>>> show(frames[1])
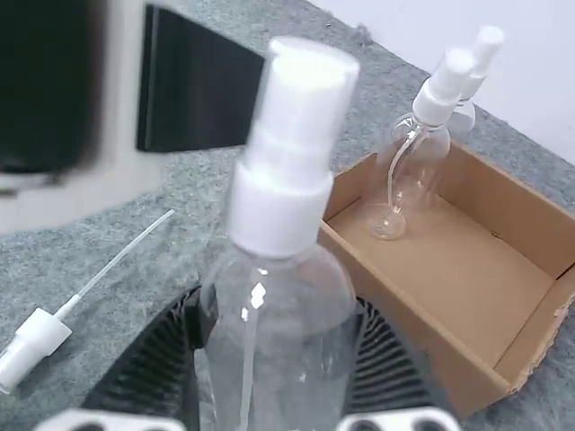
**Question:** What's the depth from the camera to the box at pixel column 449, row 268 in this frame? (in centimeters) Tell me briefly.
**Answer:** About 30.3 centimeters.

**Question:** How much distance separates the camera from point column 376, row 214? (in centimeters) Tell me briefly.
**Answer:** I'd estimate 32.7 centimeters.

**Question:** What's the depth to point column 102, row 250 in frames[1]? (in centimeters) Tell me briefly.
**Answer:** The depth is 27.4 centimeters.

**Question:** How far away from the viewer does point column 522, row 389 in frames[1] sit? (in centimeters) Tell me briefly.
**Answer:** It's about 25.7 centimeters away.

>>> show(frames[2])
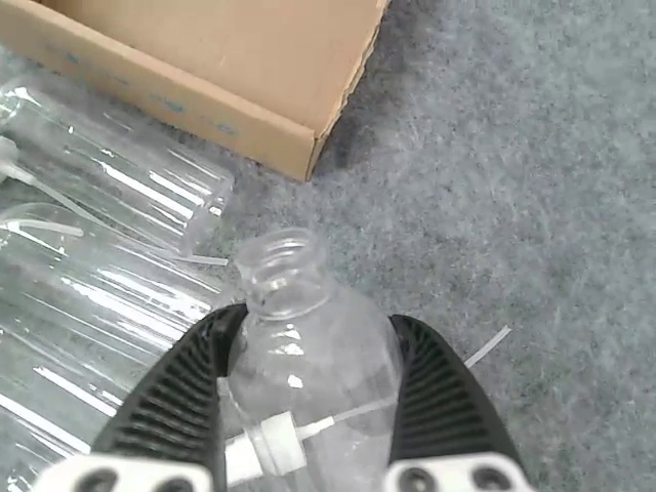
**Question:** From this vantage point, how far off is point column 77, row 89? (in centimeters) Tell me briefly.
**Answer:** I'd say 22.0 centimeters.

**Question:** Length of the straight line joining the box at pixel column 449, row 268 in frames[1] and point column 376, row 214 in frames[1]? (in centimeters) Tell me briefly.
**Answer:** Around 6.8 centimeters, point to point.

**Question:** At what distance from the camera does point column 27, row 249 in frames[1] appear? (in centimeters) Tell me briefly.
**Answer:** I'd estimate 26.6 centimeters.

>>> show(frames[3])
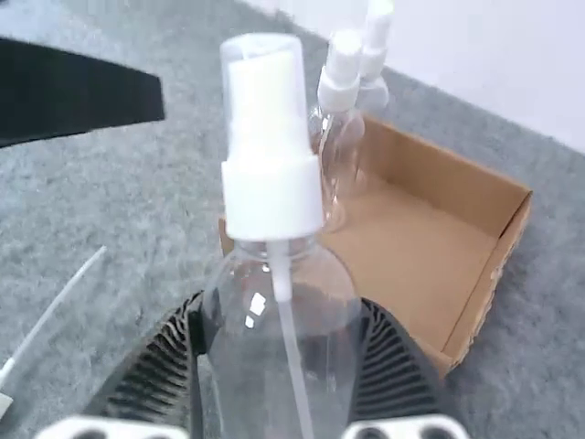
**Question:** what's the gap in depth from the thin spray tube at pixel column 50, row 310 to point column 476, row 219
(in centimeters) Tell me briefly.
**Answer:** It's 6.4 centimeters farther away.

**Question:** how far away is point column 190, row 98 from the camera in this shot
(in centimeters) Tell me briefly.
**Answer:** Maybe 40.8 centimeters.

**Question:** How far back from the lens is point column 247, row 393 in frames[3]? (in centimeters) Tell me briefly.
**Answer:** 11.3 centimeters, roughly.

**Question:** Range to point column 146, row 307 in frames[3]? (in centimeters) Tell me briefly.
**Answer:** 26.9 centimeters from the camera.

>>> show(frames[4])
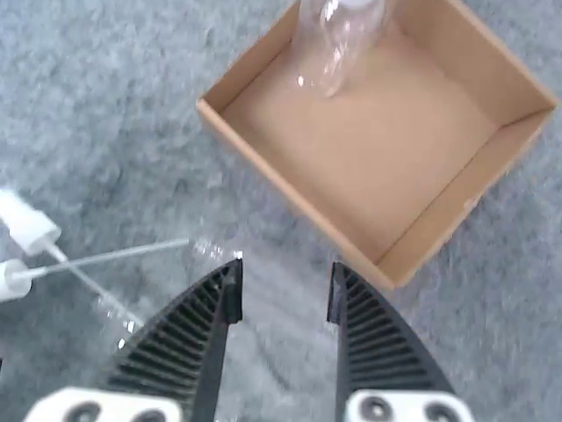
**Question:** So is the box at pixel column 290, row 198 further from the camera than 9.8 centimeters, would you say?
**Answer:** yes

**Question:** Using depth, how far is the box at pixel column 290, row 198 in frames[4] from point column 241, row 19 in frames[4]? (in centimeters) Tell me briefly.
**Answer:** ~14.2 centimeters

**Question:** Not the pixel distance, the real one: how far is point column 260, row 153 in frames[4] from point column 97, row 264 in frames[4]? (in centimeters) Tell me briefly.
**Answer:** About 13.1 centimeters apart.

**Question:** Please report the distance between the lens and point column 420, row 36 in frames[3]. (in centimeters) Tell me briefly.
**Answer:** Depth: 42.5 centimeters.

